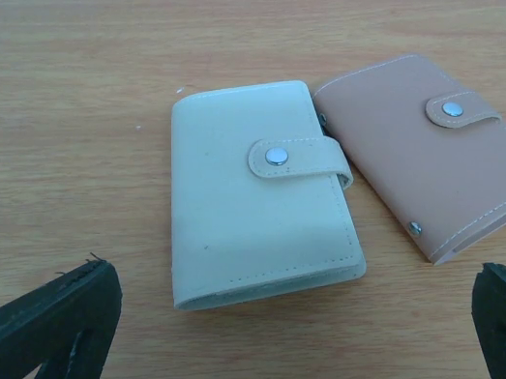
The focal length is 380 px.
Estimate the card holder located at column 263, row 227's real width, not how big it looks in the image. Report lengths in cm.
8.0
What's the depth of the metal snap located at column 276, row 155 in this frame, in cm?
16.9
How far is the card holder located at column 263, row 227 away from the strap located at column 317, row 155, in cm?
4.2
